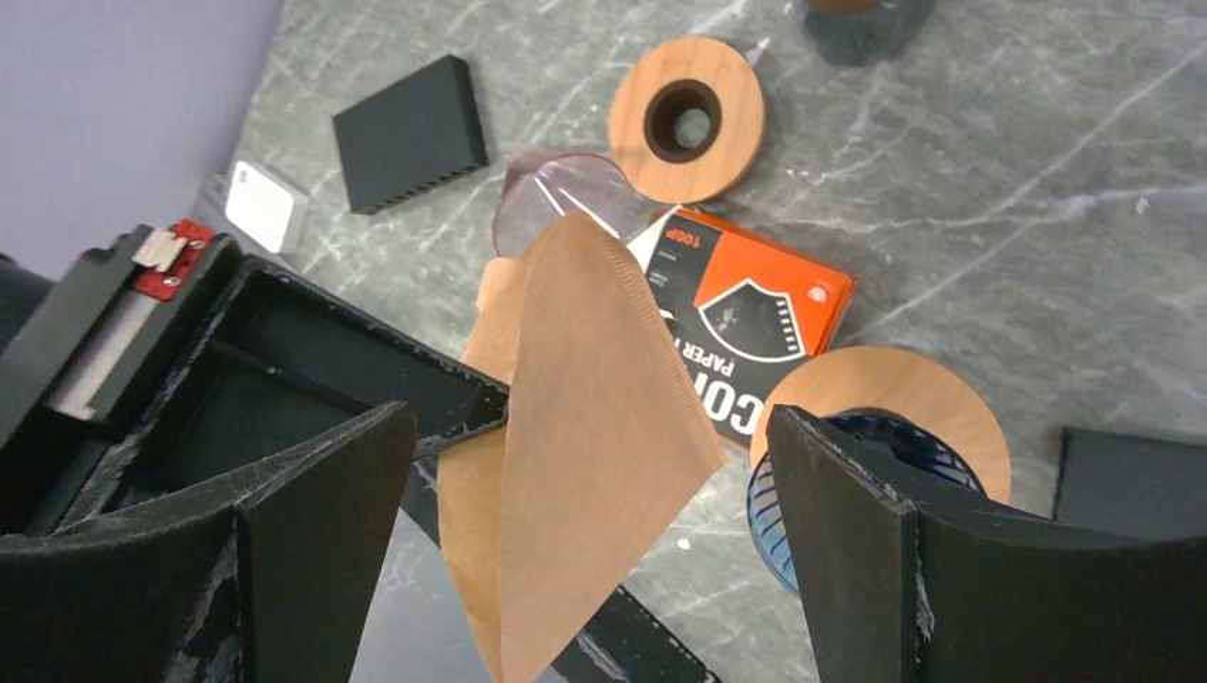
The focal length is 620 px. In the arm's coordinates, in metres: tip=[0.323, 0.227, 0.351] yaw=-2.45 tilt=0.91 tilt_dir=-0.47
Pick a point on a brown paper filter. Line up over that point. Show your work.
Brown paper filter: at (567, 487)
Going straight down, the gripper lands at: (809, 344)
Error right in the image ~ -0.016 m
Error up in the image ~ -0.024 m
Image right, in the arm's axes = (cos(yaw), sin(yaw)) = (cos(-2.45), sin(-2.45)) = (-0.770, -0.638)
Image up, in the arm's axes = (-sin(yaw), cos(yaw)) = (0.638, -0.770)
Move = error right * image right + error up * image up = -0.016 * (-0.770, -0.638) + (-0.024) * (0.638, -0.770) = (-0.003, 0.029) m
Target = tip + move = (0.323, 0.227) + (-0.003, 0.029) = (0.320, 0.256) m
Distance to move = sqrt((-0.003)**2 + 0.029**2) = 0.029 m
Lined up to begin with (within 0.02 m)? 0.029 >= 0.02, so no
